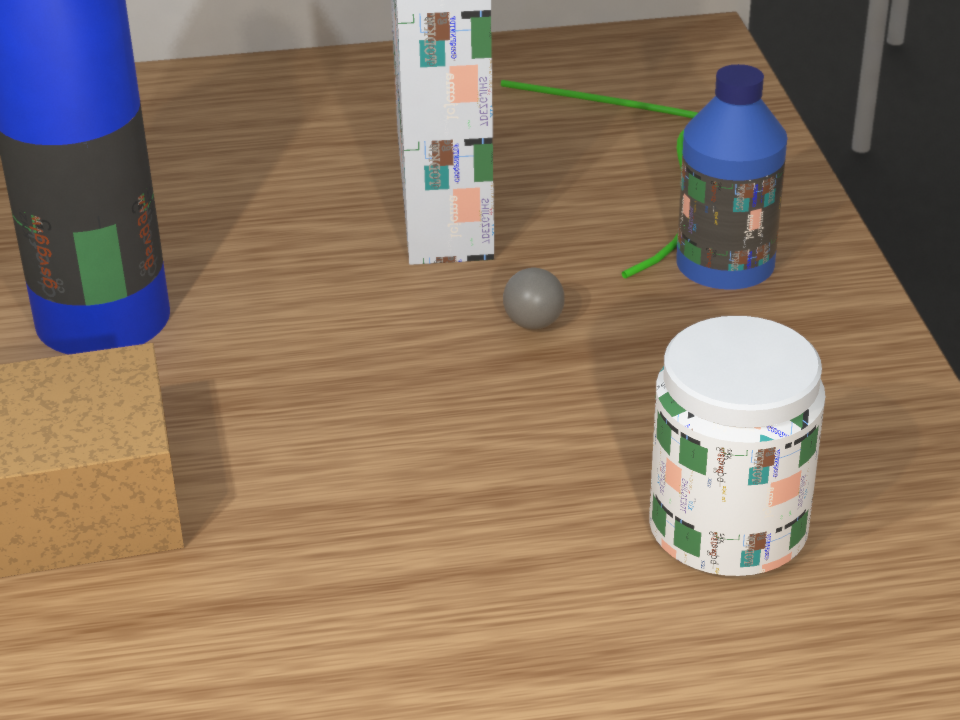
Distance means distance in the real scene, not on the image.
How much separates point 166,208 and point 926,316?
1.46 metres

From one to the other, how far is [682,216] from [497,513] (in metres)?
0.28

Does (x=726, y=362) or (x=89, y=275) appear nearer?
(x=726, y=362)

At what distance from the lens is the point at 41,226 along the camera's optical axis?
1107 millimetres

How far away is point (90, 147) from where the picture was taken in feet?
3.53

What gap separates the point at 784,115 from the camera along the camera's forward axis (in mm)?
1397

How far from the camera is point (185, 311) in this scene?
1200mm

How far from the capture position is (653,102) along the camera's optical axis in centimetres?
141.7

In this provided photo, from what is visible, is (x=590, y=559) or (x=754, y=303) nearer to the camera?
(x=590, y=559)

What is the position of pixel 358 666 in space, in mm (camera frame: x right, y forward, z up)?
(-63, 942, -159)

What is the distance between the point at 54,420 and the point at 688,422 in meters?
0.34

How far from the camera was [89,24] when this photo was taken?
1035 mm

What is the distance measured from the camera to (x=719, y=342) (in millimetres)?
963

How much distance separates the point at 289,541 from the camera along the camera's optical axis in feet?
3.35

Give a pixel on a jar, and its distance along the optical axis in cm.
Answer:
(736,445), 92.9 cm

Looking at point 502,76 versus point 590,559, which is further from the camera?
point 502,76

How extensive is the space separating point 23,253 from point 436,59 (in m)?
0.29

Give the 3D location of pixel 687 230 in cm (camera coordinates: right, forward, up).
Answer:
(13.7, 120.3, 8.6)
